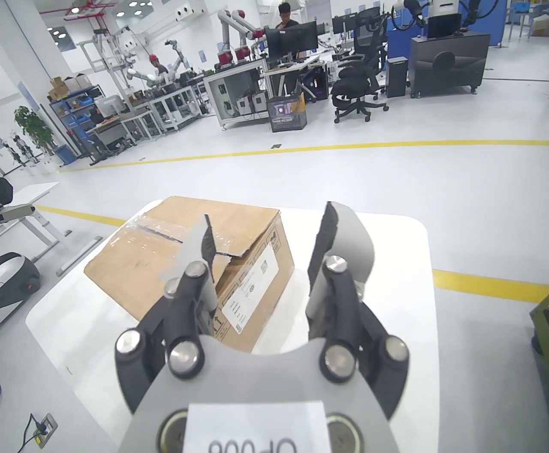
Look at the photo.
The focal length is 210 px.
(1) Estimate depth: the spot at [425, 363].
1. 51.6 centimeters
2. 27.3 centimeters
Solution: 2. 27.3 centimeters
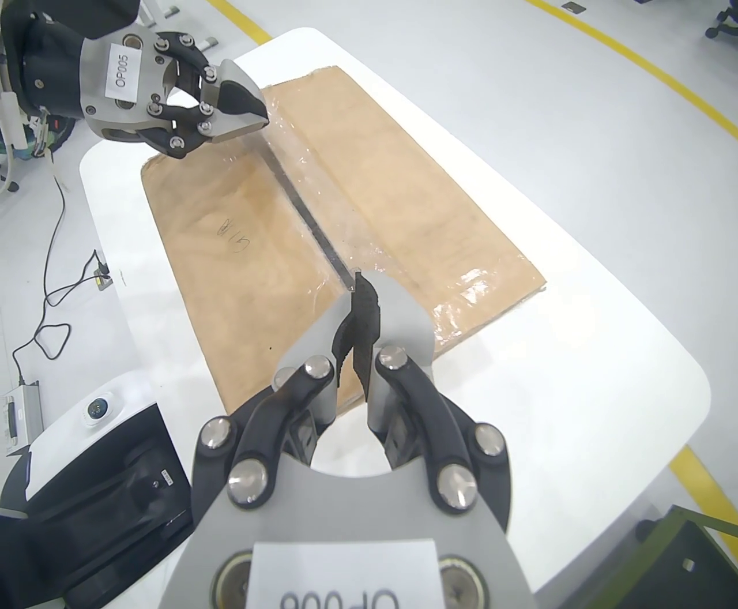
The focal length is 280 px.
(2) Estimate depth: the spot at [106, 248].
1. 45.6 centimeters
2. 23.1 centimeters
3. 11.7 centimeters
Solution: 1. 45.6 centimeters
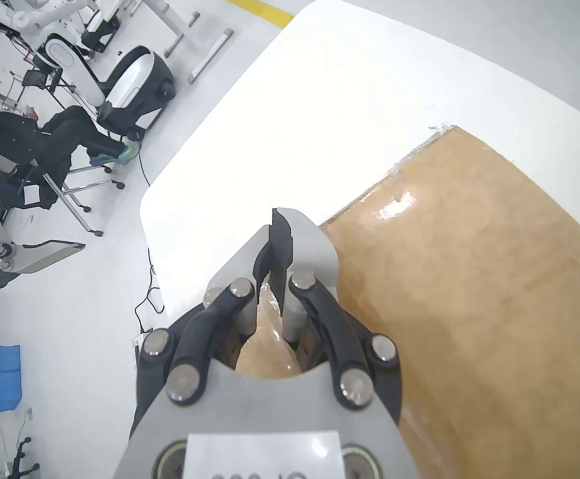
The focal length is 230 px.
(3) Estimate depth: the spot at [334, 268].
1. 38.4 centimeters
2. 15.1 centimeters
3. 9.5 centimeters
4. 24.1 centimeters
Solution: 3. 9.5 centimeters
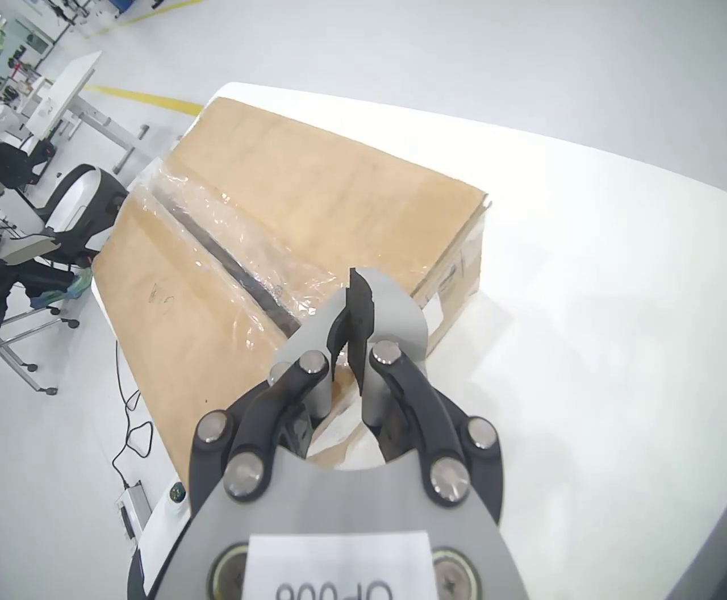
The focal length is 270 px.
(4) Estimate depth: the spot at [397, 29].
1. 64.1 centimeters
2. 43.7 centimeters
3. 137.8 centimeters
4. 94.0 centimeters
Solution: 3. 137.8 centimeters
